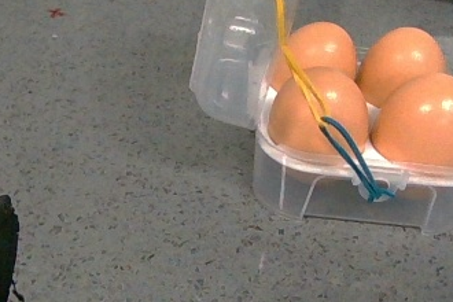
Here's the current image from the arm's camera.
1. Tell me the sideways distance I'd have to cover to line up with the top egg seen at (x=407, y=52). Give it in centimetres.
9.1 cm to the right
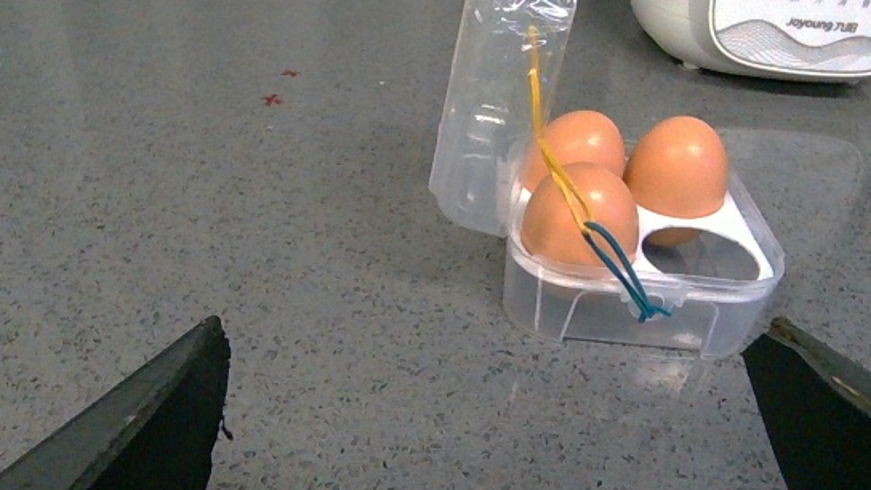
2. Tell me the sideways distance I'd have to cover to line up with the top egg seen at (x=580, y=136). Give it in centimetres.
5.0 cm to the right
